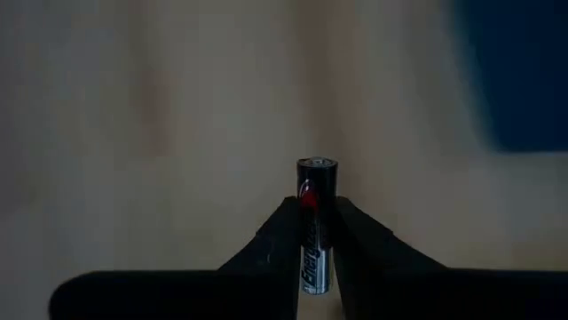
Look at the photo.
> The small cylindrical black-and-silver battery at (316,222) closer than 0.05 metres to the fingertips? (Y/N)
Y
